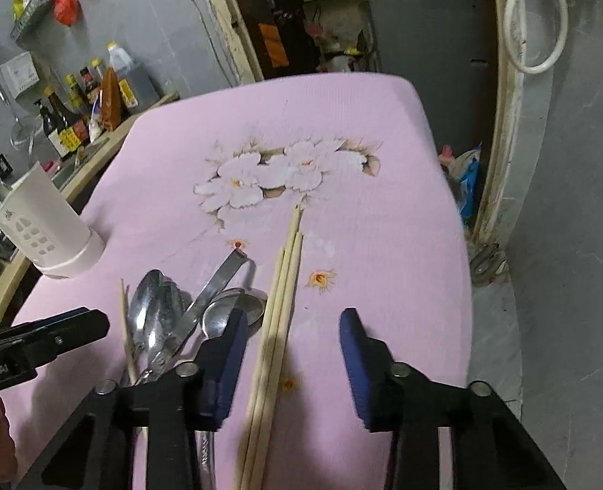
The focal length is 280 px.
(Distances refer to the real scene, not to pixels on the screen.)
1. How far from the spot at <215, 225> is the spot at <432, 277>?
That's roughly 171 mm.
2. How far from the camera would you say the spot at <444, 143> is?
1033 mm, roughly.
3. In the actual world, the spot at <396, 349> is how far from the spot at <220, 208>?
approx 189 mm
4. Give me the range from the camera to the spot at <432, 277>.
152 mm.
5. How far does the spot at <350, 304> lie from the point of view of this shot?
Its depth is about 152 mm.
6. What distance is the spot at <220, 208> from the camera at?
Somewhere near 246 mm.
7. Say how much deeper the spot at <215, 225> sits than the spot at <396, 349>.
Close to 98 mm.
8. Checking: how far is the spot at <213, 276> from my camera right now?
I'd estimate 186 mm.
